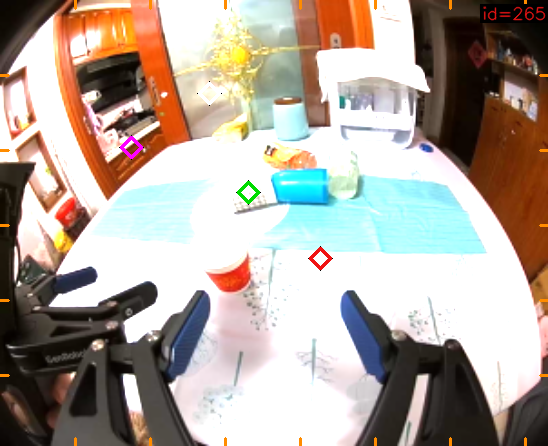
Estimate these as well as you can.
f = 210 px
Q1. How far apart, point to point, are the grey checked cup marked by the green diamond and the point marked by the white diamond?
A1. 0.653 metres

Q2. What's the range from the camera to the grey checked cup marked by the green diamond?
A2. 0.354 metres

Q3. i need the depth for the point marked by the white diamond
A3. 0.691 metres

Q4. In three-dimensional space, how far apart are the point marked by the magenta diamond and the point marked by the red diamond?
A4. 1.744 metres

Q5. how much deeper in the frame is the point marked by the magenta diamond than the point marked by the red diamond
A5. 0.993 metres

